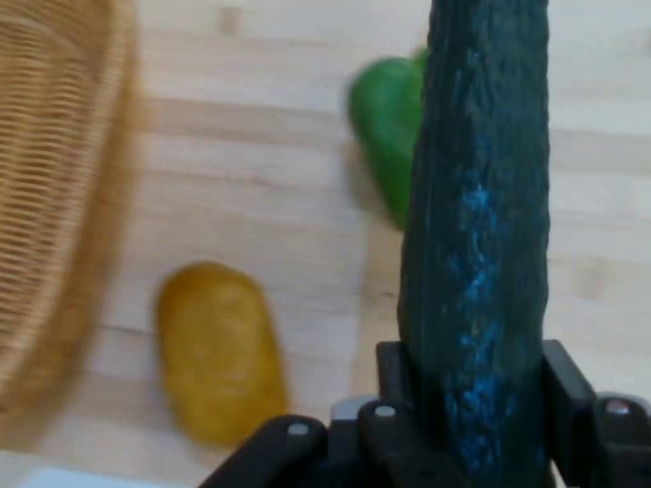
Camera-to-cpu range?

Not visible

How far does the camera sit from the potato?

34.2 cm

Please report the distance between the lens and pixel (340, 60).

45.8 cm

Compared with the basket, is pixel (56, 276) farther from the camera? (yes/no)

No

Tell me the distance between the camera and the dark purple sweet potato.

Dark purple sweet potato not found

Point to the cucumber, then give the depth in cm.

(481, 201), 15.8 cm

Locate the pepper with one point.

(389, 137)

